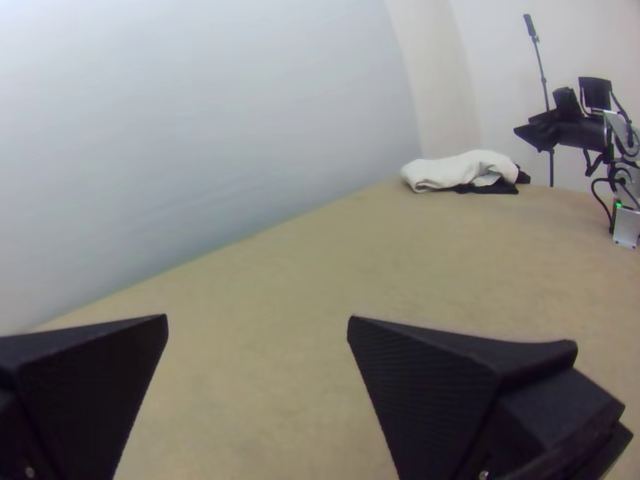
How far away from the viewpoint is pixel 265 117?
67.2 cm

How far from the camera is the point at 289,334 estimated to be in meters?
0.295

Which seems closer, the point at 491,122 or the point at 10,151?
the point at 10,151

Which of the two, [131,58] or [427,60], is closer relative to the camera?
[131,58]

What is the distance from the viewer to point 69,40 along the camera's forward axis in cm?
33.4

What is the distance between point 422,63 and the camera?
1.162 m

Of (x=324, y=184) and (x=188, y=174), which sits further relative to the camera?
(x=324, y=184)

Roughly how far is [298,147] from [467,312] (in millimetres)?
595

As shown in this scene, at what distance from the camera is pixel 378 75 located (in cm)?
95.4

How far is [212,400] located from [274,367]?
6.2 centimetres

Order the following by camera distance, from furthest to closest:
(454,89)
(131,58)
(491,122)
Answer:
(491,122)
(454,89)
(131,58)

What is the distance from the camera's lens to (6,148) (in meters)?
0.302

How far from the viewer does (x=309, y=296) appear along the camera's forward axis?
0.360 metres

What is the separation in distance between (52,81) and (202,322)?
504 mm

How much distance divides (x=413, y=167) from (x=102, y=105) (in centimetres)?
72.3

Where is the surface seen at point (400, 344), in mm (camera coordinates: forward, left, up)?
(79, -23, -28)

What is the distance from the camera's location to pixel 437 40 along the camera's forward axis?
4.166 ft

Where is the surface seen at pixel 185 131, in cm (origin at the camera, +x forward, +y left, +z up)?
(54.6, 26.0, 22.0)

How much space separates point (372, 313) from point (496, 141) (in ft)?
6.452

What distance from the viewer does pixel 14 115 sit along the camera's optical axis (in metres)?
0.299

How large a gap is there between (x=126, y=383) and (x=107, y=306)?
1.351 feet

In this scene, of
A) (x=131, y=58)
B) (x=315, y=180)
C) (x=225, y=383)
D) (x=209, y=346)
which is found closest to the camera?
(x=225, y=383)

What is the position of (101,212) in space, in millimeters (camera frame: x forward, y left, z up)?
(456, 391, 54)
